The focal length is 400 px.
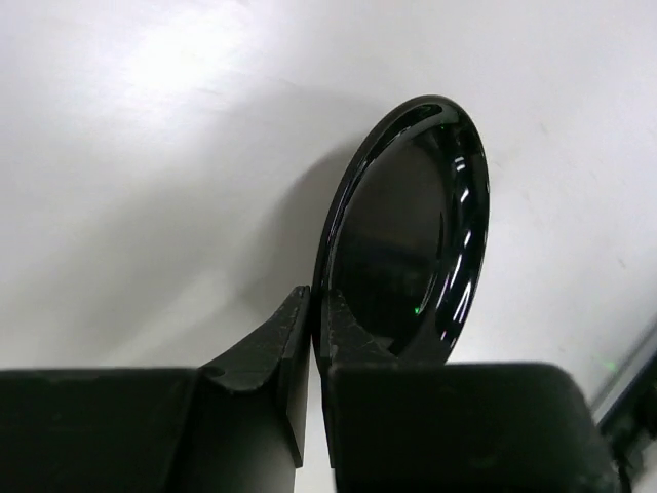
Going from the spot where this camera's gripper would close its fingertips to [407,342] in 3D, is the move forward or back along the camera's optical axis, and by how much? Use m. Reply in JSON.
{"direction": "forward", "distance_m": 0.039}

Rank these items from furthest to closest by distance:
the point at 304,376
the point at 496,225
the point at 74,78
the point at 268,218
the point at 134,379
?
the point at 496,225 → the point at 268,218 → the point at 74,78 → the point at 304,376 → the point at 134,379

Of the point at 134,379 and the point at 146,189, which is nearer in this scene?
the point at 134,379

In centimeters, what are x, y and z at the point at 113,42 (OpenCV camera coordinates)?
(-9.0, -8.7, 16.5)

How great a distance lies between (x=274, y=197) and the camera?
0.20 metres

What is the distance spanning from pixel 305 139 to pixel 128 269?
0.344ft

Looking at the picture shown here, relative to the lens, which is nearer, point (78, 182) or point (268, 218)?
point (78, 182)

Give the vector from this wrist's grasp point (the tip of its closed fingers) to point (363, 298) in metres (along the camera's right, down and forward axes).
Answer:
(0.019, 0.003, 0.016)

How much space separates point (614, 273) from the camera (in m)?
0.33

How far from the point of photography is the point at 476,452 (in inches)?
1.16

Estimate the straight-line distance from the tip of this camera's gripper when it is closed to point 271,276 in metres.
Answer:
0.07

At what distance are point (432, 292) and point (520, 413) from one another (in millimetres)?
170

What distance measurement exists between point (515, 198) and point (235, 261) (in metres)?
0.19

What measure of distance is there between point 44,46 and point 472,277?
0.709ft

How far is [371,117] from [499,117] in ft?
0.30

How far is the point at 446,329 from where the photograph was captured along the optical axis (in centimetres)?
20.7

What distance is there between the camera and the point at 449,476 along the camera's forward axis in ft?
0.09

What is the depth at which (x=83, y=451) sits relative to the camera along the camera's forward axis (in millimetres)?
30

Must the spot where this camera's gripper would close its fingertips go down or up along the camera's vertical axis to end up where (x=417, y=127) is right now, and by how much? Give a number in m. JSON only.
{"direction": "up", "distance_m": 0.065}

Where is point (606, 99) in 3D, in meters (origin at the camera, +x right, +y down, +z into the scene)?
(0.197, -0.110, 0.285)

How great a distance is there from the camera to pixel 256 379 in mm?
67

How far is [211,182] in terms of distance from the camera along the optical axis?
190mm

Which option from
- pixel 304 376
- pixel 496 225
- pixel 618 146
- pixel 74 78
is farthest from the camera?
pixel 618 146

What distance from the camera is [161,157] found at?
180mm

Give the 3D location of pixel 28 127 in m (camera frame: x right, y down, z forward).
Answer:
(-0.121, -0.050, 0.159)

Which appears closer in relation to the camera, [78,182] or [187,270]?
[78,182]

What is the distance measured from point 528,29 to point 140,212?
0.25 m
